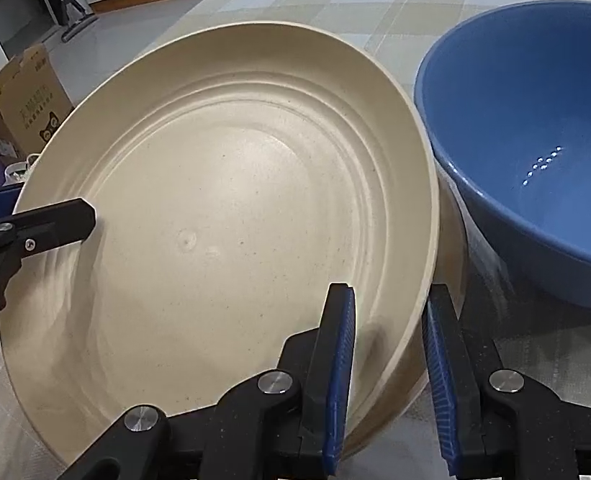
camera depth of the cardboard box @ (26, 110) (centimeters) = 130
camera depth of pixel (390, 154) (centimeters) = 15
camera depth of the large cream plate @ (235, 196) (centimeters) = 18
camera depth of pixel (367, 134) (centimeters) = 16
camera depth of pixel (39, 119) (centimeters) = 137
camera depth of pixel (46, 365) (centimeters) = 16
